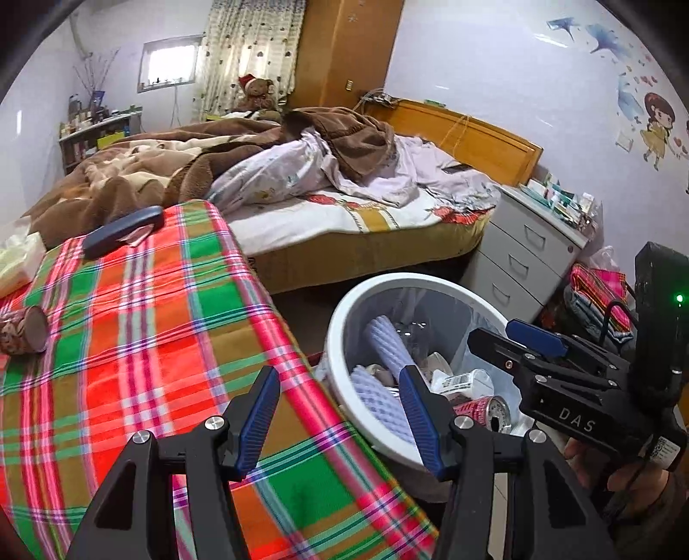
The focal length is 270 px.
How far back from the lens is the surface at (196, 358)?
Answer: roughly 19.5 centimeters
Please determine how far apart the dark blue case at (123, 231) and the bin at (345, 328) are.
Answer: roughly 33.9 centimeters
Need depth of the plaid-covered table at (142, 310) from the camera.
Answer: roughly 21.5 centimeters
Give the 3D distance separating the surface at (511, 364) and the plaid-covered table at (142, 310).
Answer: roughly 31.3 centimeters
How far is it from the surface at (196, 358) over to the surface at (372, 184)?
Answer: roughly 83.9 centimeters
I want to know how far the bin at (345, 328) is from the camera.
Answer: roughly 25.1 centimeters
